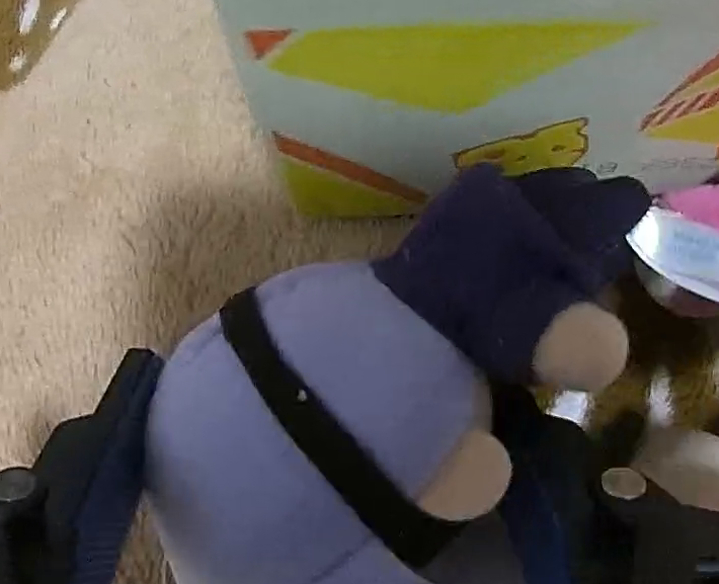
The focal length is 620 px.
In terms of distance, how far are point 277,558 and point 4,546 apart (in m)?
0.037

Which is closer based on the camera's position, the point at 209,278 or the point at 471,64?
the point at 471,64

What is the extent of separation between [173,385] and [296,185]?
0.054 m

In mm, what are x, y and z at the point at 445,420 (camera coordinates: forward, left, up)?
(88, -12, -18)

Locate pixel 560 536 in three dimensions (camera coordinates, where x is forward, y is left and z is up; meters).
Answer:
(0.075, -0.026, -0.033)

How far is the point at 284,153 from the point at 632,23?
6.9 cm

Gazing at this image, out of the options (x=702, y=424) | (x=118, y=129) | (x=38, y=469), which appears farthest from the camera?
(x=118, y=129)

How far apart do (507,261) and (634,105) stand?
4.0 centimetres

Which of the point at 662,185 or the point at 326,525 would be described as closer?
the point at 326,525

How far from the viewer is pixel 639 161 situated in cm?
12.4

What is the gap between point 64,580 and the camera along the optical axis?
0.066 meters

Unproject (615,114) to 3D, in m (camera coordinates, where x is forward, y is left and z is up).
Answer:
(0.106, -0.048, 0.031)

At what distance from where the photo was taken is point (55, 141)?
0.558 ft

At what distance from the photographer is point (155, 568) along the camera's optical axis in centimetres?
13.3

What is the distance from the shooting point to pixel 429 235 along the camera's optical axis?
0.101m

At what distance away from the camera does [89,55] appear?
0.182m

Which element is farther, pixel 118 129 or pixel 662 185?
pixel 118 129

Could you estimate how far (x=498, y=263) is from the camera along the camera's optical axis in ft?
0.318

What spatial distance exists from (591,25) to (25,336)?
15.2cm

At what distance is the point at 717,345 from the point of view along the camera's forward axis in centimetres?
14.0

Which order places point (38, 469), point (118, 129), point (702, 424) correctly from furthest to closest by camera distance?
point (118, 129) → point (702, 424) → point (38, 469)

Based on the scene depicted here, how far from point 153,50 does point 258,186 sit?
65 mm

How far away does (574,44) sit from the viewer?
0.281 feet
